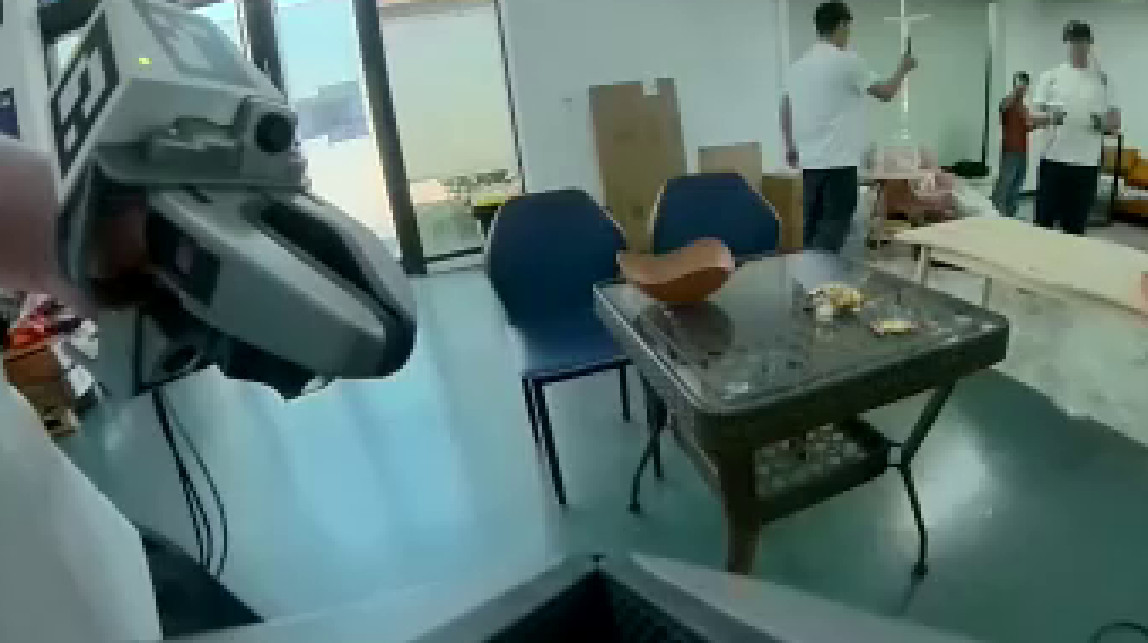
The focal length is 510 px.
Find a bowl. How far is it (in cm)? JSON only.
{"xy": [685, 275], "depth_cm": 94.8}
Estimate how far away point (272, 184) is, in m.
0.20
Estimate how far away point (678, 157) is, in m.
3.86
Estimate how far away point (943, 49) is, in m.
4.77
